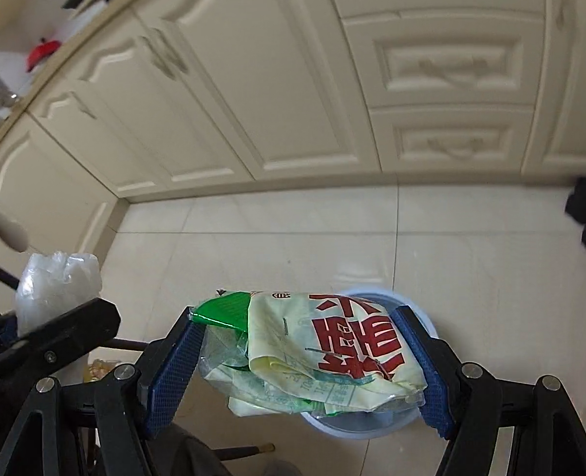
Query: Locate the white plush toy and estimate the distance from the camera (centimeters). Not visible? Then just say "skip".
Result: skip
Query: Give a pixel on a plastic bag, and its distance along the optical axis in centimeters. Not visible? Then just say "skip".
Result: (56,286), 11.2 centimeters
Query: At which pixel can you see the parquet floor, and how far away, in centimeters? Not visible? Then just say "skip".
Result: skip
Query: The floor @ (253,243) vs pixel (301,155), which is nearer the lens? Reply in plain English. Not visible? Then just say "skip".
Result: Pixel (301,155) is closest.
